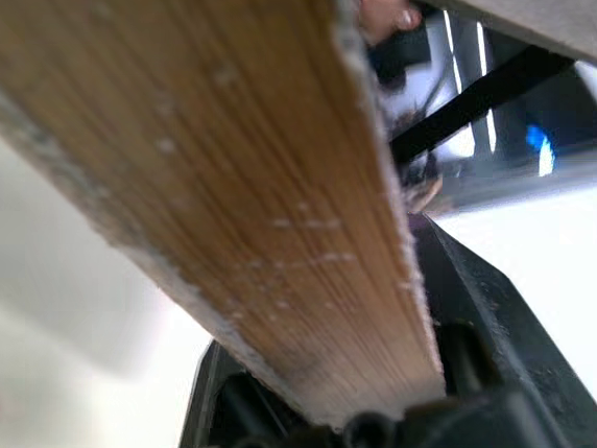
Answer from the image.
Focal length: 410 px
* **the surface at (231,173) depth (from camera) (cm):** 5
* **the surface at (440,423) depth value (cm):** 6
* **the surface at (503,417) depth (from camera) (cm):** 5
